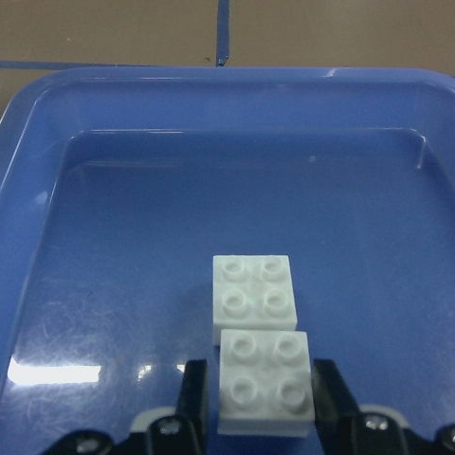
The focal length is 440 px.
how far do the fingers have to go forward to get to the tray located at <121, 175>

0.092 m.

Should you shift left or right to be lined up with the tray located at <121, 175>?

I'd say left.

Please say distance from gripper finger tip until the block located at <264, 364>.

About 0.013 m.

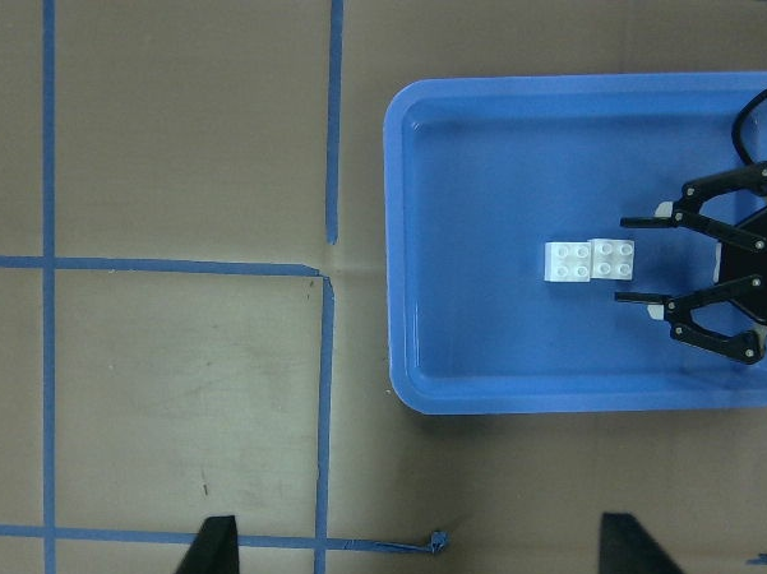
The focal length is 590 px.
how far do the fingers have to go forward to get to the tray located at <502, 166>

0.347 m.

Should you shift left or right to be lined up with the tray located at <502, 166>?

I'd say right.

